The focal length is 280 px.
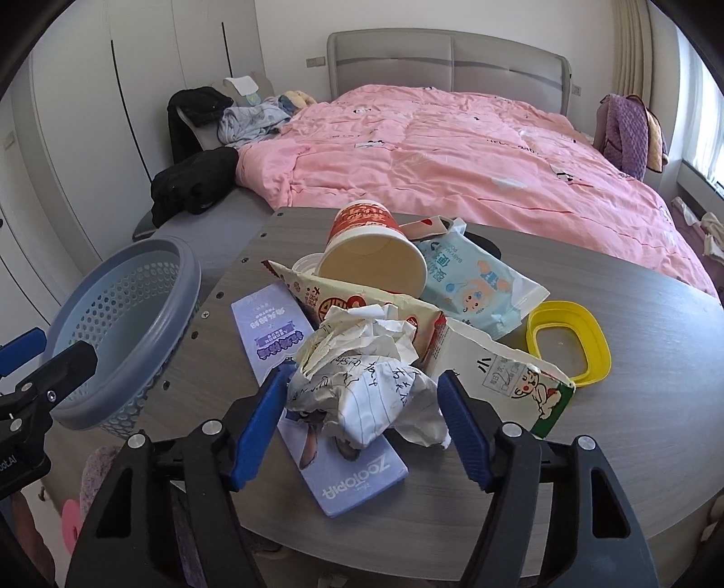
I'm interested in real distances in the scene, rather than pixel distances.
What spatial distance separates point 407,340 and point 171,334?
18.6 centimetres

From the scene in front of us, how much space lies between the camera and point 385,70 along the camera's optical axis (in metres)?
1.496

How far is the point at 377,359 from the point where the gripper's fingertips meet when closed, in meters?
0.024

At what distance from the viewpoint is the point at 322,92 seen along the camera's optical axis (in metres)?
1.777

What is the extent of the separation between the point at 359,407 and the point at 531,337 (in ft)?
0.471

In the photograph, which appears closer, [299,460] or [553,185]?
[299,460]

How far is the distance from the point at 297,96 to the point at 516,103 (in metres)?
1.454

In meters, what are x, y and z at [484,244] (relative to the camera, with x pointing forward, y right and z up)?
(0.214, 0.102, 0.049)

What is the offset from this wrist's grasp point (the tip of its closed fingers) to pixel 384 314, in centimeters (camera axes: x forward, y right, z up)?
(0.5, 1.0, 3.1)

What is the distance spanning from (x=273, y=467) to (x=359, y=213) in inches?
6.93

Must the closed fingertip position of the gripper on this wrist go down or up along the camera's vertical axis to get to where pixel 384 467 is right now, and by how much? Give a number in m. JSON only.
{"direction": "down", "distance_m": 0.037}

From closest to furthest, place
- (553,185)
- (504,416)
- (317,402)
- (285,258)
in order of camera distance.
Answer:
1. (317,402)
2. (504,416)
3. (285,258)
4. (553,185)

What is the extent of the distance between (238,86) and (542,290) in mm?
2063

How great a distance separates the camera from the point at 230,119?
1.196 meters

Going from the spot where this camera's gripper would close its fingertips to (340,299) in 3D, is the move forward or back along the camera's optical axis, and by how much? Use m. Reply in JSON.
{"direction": "forward", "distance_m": 0.031}

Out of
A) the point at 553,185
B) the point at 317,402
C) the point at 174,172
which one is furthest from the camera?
the point at 174,172

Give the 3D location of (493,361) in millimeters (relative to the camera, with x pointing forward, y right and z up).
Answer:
(131, 68, -30)

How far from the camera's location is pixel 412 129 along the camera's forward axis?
2.915ft

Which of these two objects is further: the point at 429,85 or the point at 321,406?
the point at 429,85

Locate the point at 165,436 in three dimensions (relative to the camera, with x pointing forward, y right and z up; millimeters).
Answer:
(144, -141, -95)

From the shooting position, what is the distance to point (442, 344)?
14.4 cm

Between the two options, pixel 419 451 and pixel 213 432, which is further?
pixel 419 451

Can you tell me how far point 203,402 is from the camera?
164 mm

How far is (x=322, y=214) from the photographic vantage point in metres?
0.305

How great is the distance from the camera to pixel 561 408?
0.113 meters

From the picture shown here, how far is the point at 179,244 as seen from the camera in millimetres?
258

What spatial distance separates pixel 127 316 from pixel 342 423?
1.391 ft
